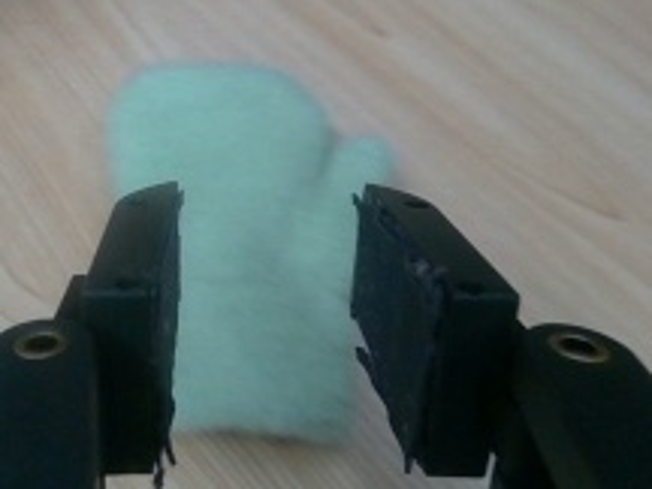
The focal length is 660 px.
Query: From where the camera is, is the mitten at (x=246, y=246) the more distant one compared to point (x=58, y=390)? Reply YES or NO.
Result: YES
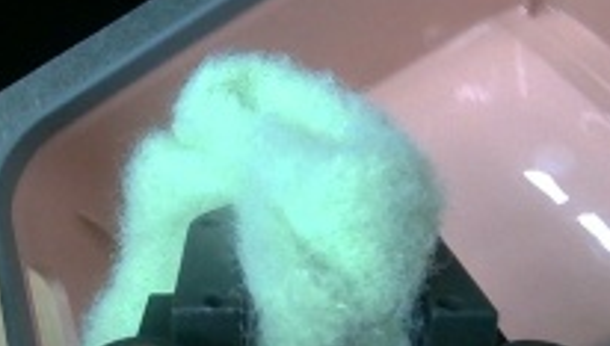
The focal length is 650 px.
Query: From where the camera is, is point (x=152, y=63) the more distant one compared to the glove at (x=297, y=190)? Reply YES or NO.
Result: YES
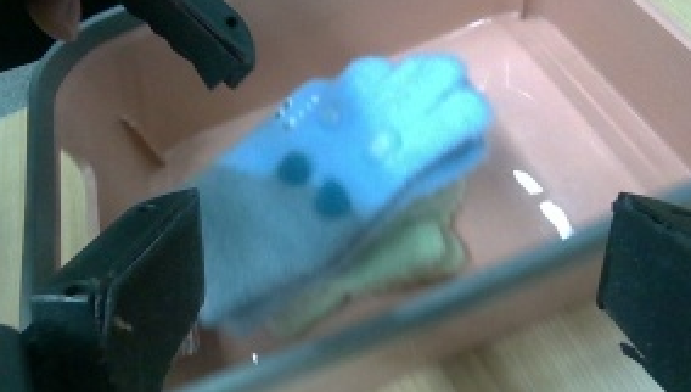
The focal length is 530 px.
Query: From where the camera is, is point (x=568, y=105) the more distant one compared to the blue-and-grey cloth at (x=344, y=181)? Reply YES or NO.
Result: YES
